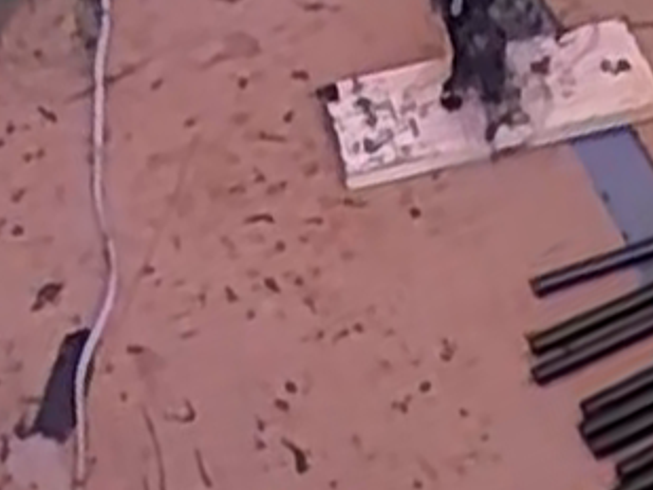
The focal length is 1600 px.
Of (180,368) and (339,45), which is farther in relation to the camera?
(339,45)

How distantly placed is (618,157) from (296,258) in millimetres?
204

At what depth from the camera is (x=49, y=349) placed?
906 millimetres

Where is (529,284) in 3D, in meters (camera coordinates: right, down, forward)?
(0.114, 0.022, 0.892)

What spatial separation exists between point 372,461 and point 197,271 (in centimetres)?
16.7

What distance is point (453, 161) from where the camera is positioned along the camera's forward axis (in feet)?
3.164

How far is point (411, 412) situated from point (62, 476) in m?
0.185

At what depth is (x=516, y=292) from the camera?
2.926ft

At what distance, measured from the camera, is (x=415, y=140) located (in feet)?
3.197

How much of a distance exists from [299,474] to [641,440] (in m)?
0.178

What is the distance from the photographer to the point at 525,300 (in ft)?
2.906

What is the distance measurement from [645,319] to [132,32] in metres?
0.422

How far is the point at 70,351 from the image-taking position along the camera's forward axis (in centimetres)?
90.3

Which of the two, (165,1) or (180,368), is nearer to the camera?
(180,368)

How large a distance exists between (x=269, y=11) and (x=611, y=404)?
39.7cm

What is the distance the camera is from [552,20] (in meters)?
1.017

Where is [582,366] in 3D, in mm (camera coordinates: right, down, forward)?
(138, 66, 860)

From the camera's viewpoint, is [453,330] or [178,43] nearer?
[453,330]

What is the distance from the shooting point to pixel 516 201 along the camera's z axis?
0.937 m

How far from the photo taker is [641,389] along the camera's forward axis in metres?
0.851

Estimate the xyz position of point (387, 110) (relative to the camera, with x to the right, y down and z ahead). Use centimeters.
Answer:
(3.8, -8.3, 98.4)

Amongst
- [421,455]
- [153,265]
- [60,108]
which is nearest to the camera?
[421,455]

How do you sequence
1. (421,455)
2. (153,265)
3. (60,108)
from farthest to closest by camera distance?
(60,108)
(153,265)
(421,455)
